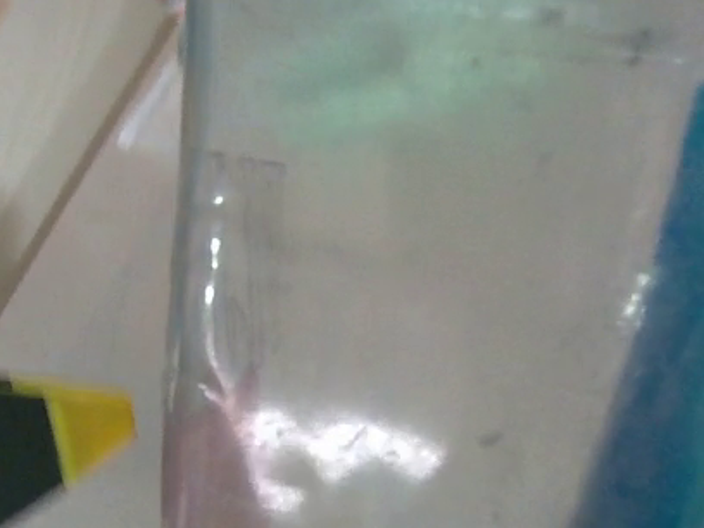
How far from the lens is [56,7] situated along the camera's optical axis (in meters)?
0.69

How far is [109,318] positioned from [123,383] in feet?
0.23

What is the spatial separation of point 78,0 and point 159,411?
0.45m

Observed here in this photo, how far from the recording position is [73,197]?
66.7 cm

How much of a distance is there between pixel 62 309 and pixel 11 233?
17.0cm

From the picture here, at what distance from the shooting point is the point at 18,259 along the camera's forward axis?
2.320 feet

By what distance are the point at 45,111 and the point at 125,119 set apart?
0.10m

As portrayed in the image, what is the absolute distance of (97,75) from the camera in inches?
28.65

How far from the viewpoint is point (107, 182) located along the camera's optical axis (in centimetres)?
63.9

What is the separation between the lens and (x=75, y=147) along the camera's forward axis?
0.73m

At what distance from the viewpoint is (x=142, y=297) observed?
0.53 m

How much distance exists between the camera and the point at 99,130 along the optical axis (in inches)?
28.64

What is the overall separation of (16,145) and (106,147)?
0.10 metres

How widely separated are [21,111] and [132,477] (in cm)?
41.7

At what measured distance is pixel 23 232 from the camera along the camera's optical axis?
2.340 ft

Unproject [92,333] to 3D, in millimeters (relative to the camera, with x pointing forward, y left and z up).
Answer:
(545, 207, -56)

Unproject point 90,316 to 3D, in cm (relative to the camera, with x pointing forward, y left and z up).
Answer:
(55.8, 21.3, -4.4)

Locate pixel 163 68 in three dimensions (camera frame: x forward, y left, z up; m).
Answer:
(0.670, 0.180, 0.186)
